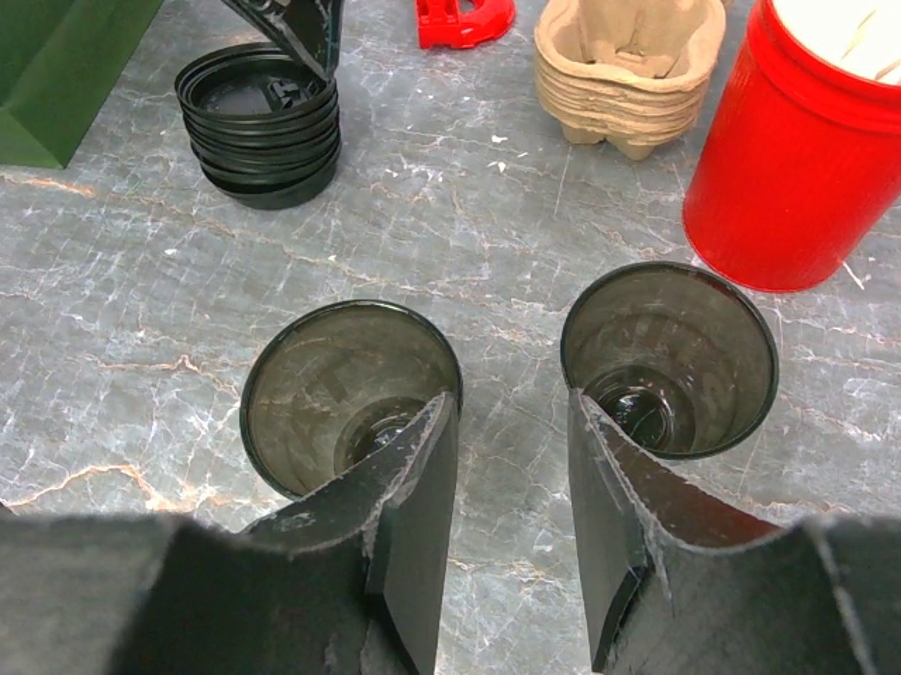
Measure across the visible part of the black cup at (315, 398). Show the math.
Actual size: about 8.6 cm
Endpoints: (244, 440), (437, 329)
Apparent size = sqrt((437 - 244)^2 + (440 - 329)^2) = 223 px
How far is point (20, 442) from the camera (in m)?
0.334
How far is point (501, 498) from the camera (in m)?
0.317
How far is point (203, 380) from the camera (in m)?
0.348
